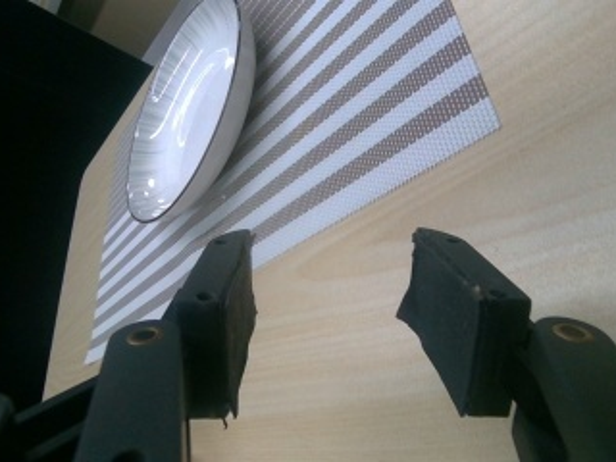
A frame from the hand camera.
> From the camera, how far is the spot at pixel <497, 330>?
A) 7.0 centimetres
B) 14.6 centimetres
A
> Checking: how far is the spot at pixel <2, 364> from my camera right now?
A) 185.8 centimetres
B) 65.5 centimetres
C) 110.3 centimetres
C
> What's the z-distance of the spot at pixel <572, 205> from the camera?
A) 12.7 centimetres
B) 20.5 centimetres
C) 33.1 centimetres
A
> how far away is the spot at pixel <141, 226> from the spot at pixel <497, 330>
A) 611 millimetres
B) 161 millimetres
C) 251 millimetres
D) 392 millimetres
D
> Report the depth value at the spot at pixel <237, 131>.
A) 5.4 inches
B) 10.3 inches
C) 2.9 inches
B
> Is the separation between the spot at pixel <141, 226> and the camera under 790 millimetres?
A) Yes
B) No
A
